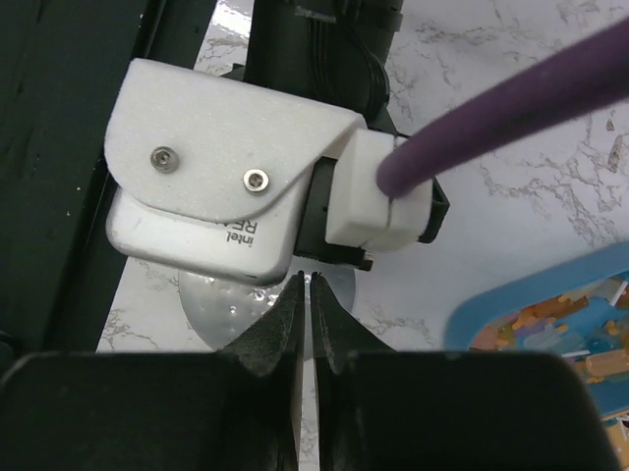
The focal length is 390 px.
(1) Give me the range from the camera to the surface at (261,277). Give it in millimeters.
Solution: 83
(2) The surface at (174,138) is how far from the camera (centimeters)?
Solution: 8.2
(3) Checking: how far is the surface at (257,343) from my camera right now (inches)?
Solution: 3.4
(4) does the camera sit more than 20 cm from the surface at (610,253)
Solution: Yes
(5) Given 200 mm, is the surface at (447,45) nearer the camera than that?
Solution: No
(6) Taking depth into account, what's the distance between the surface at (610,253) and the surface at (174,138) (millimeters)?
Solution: 313
